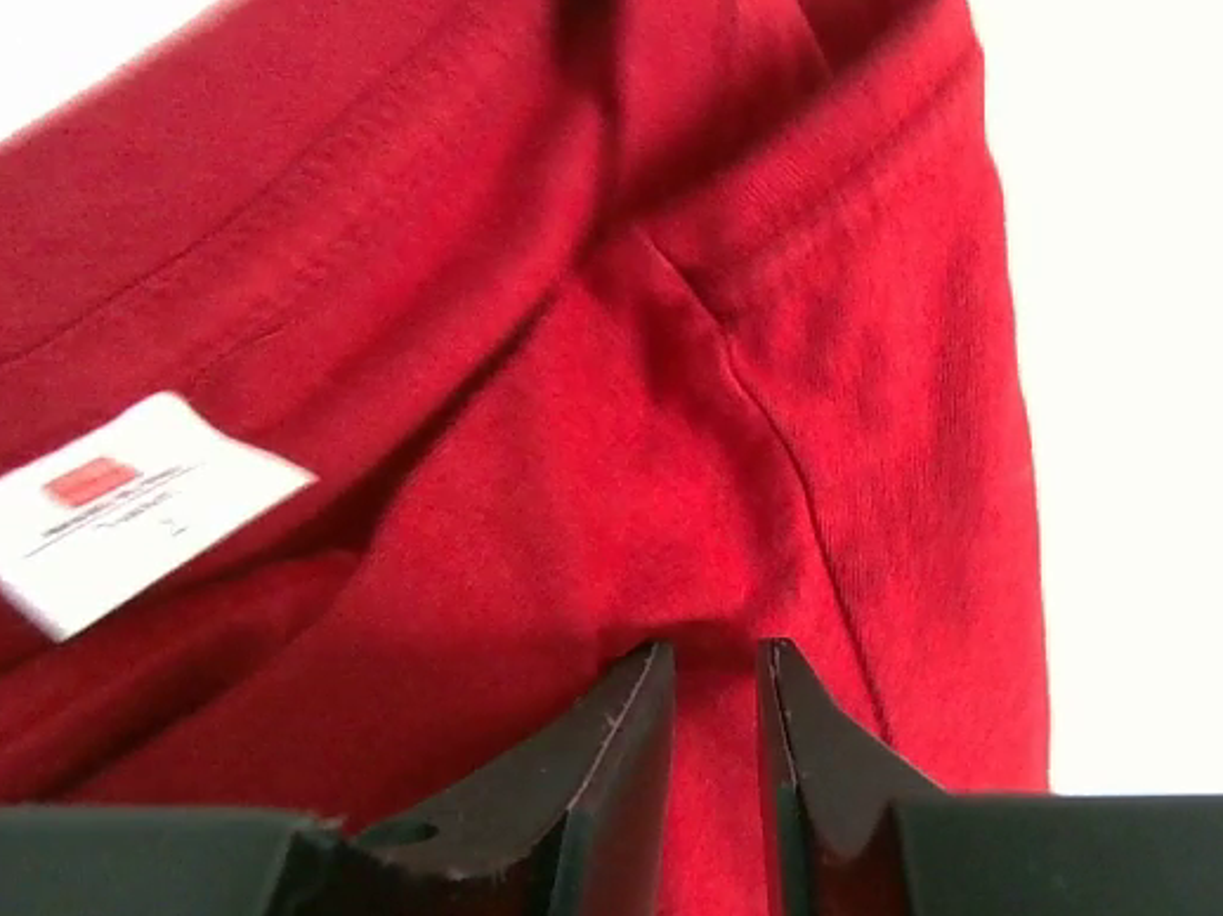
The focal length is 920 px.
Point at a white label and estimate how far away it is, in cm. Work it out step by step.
Position in the image: (126, 532)
Endpoints: (89, 434), (176, 569)
Size in the image = sqrt((176 - 89)**2 + (569 - 434)**2) = 161 px
True size ~ 1.8 cm
Depth = focal length * true size / size in the image = 920 * 1.8 / 161 = 10.3 cm
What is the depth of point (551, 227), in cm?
13.5
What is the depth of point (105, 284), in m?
0.110
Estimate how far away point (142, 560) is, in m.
0.110
